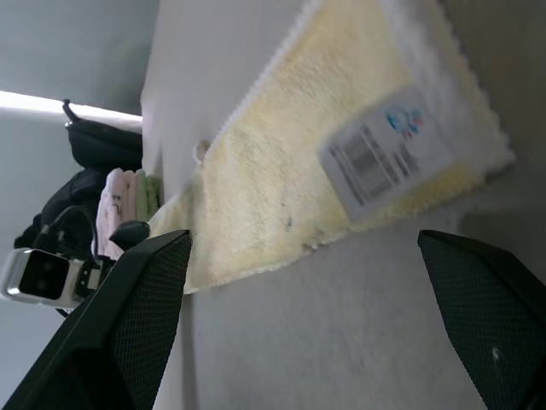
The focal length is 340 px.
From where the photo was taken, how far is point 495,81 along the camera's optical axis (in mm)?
91

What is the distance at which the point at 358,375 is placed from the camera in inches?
5.24

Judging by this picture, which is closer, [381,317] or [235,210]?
[381,317]

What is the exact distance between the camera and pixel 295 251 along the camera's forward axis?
17.0 cm

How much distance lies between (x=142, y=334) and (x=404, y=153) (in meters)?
0.092

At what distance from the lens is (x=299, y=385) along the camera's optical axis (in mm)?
170

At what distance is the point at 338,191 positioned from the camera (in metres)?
0.139

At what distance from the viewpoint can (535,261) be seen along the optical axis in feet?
0.276

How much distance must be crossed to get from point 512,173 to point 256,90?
14.8cm

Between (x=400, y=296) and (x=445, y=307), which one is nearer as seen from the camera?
(x=445, y=307)

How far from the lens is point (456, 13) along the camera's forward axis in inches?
3.95

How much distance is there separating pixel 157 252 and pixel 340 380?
0.352 feet

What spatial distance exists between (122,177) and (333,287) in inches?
19.56

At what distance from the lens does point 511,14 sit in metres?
0.088

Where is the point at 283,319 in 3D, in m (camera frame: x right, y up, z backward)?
(0.008, -0.062, -0.183)

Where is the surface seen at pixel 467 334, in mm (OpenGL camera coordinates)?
(47, -30, -78)

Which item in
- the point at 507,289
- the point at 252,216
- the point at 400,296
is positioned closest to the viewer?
the point at 507,289

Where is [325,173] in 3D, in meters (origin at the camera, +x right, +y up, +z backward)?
(0.024, 0.013, -0.145)

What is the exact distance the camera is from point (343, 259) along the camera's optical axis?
0.141m

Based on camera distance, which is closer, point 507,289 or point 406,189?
point 507,289

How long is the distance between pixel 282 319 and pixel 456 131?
0.426 ft

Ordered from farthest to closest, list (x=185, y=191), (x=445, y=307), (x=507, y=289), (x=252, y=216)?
1. (x=185, y=191)
2. (x=252, y=216)
3. (x=445, y=307)
4. (x=507, y=289)

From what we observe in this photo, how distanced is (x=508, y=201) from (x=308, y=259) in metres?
0.090
